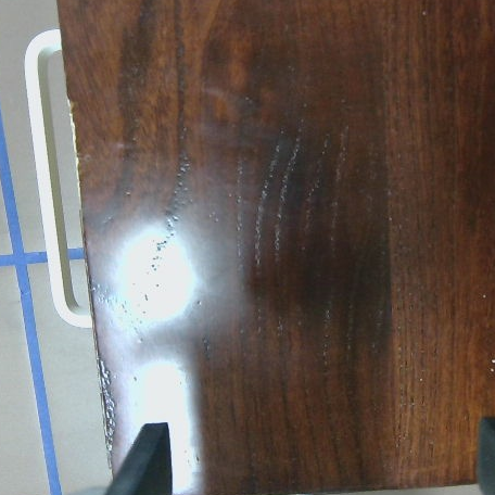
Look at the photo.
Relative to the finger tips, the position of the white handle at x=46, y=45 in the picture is higher.
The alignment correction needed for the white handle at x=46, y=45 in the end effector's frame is 14.3 cm to the left and 15.6 cm up.
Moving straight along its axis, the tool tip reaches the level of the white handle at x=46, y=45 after 13.4 cm.
